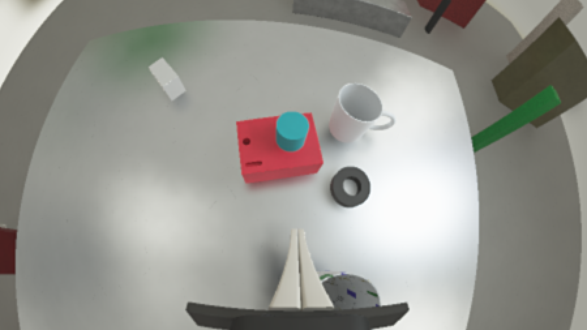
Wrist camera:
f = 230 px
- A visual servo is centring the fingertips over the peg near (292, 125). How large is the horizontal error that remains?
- 14.0 cm
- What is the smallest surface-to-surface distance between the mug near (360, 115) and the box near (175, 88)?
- 29.1 cm
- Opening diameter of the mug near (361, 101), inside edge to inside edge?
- 7.1 cm
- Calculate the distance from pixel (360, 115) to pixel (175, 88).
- 35.9 cm
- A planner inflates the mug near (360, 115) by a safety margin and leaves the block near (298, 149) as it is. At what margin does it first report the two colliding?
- 3.7 cm
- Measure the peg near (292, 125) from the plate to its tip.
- 4.3 cm
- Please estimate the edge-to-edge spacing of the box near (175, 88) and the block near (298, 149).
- 16.5 cm
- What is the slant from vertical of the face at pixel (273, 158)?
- 90 deg
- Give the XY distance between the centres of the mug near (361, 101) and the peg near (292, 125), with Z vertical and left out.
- 12.1 cm
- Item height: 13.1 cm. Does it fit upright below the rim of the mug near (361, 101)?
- no
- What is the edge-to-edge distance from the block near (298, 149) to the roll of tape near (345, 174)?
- 2.7 cm
